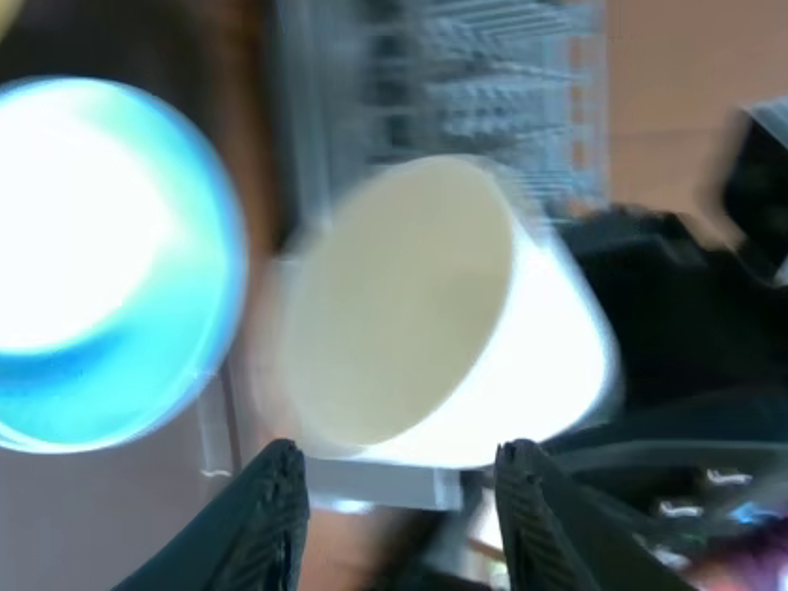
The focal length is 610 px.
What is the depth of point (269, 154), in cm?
34.3
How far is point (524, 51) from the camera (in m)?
0.683
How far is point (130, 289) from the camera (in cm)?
25.7
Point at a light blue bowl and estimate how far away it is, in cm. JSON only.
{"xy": [60, 274], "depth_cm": 23.4}
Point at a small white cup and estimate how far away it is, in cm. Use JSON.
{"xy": [464, 272], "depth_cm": 13.2}
